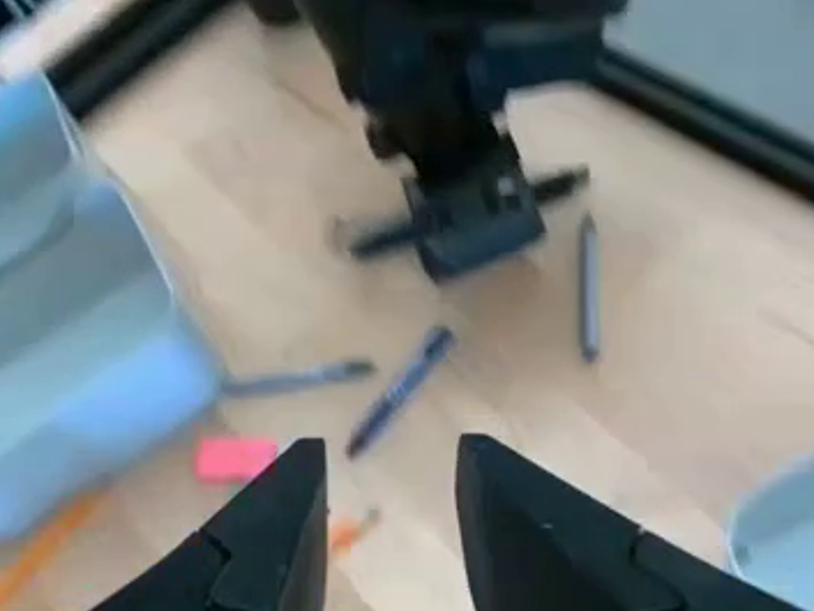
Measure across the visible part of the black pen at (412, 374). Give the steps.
Physical size ~ 8.8 cm
Opposite edges: (346, 455), (448, 330)
Size in pixels = sqrt((448 - 346)**2 + (455 - 330)**2) = 161 px
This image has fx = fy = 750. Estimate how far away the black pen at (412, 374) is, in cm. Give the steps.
Distance = focal length * physical size / size in pixels = 750 * 8.8 / 161 = 41.0 cm
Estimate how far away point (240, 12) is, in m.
0.62
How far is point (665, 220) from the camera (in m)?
0.40
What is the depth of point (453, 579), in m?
0.35
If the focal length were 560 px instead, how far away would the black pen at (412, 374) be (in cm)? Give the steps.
Distance = focal length * physical size / size in pixels = 560 * 8.8 / 161 = 30.6 cm
